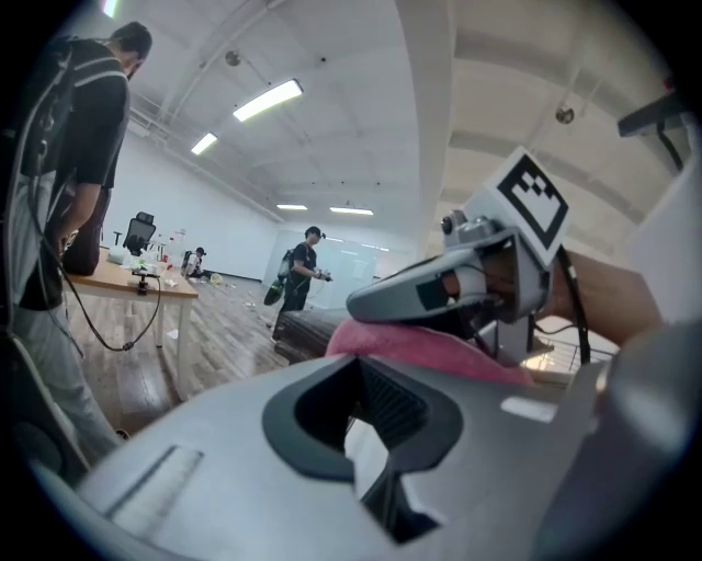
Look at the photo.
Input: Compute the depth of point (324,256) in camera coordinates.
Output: around 5.20 m
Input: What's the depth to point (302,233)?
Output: around 5.59 m
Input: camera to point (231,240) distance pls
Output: around 4.45 m
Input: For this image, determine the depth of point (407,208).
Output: around 4.42 m
